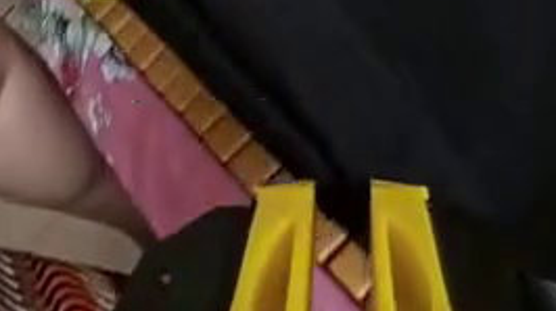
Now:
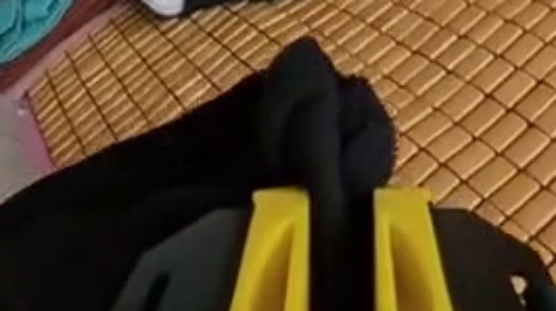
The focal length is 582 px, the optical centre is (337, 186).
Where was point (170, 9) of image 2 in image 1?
out of view
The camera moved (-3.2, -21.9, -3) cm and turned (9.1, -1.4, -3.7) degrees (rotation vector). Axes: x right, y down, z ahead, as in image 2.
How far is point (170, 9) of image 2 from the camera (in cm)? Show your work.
In image 1: out of view, so can't triangulate
Depth ≈ 59.9 cm
